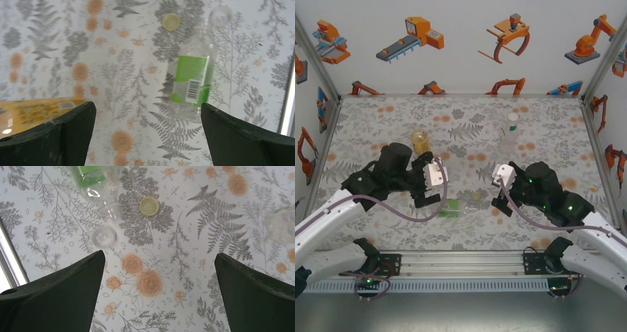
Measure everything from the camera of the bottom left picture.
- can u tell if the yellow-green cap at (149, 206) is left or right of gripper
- Left
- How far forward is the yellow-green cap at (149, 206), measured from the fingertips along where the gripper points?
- Roughly 6.2 in
